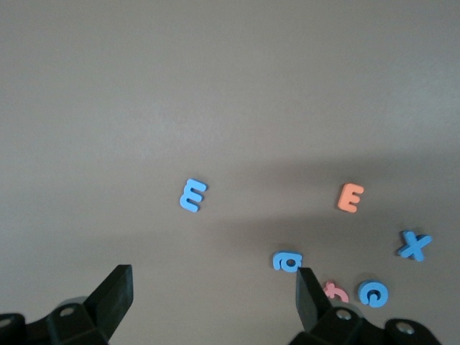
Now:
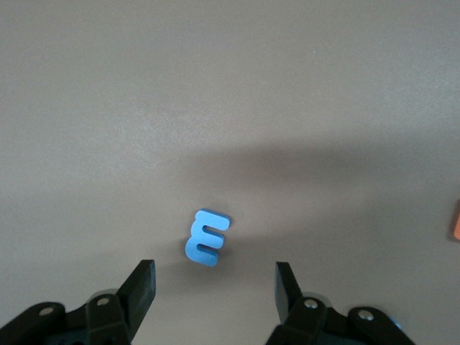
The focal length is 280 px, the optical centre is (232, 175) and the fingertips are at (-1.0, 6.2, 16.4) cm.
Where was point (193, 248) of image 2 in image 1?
[184, 200]
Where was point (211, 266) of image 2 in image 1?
[194, 211]
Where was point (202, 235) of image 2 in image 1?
[189, 193]
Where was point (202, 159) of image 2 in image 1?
[194, 145]
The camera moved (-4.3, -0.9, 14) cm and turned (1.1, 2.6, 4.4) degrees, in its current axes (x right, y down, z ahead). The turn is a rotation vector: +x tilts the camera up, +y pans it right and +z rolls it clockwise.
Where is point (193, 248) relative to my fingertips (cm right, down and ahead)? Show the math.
Match in image 1: (184, 200)
Lens distortion: small
Corrected for the turn = (184, 200) rotated by (-1.1, -2.6, -4.4) degrees = (173, 210)
Disparity in y = 210 - 248 = -38 px
Pixels from centre = 210 - 175 = 35 px
Depth = (focal length * move down - pixels from centre * move ahead) / disparity = (280 * (-0.9) - 35 * 14) / (-38) = (-252 - 490) / (-38) = -742 / (-38) = 19.5 cm
Right of the camera = (x - centre x) * depth / focal length = (193 - 232) * 19.5 / 280 = -2.7 cm
Down from the camera = (y - centre y) * depth / focal length = (248 - 175) * 19.5 / 280 = 5.1 cm
Offset = (right, down, depth) - fingertips = (-2.7, 5.1, 19.5) - (-1.0, 6.2, 16.4) = (-1.7, -1.1, 3.1) cm
Between the fingers? no
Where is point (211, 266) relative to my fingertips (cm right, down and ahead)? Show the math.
Match in image 1: (194, 211)
Lens distortion: small
Corrected for the turn = (194, 211) rotated by (-1.1, -2.6, -4.4) degrees = (184, 220)
Disparity in y = 220 - 266 = -46 px
Pixels from centre = 220 - 175 = 45 px
Depth = (focal length * move down - pixels from centre * move ahead) / disparity = (280 * (-0.9) - 45 * 14) / (-46) = (-252 - 630) / (-46) = -882 / (-46) = 19.2 cm
Right of the camera = (x - centre x) * depth / focal length = (211 - 232) * 19.2 / 280 = -1.4 cm
Down from the camera = (y - centre y) * depth / focal length = (266 - 175) * 19.2 / 280 = 6.2 cm
Offset = (right, down, depth) - fingertips = (-1.4, 6.2, 19.2) - (-1.0, 6.2, 16.4) = (-0.4, 0.0, 2.8) cm
Between the fingers? no
